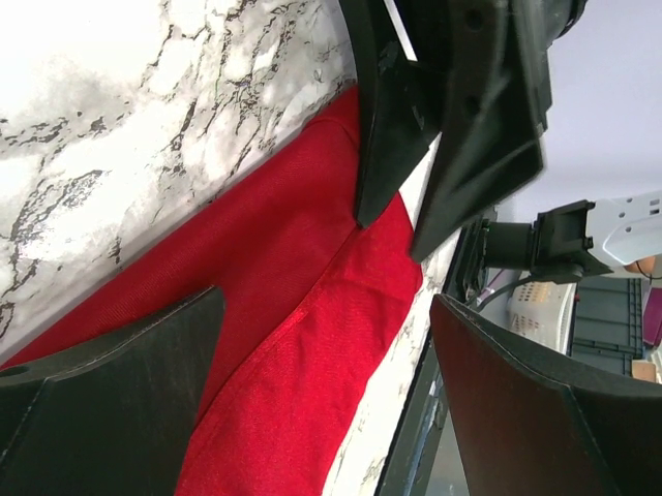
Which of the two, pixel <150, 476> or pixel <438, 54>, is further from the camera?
pixel <438, 54>
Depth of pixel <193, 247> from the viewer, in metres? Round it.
approximately 0.14 meters
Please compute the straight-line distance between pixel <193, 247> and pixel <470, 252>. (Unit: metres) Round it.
approximately 0.42 meters
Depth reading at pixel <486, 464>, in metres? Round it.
approximately 0.09 meters
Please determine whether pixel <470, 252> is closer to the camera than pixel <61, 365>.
nope
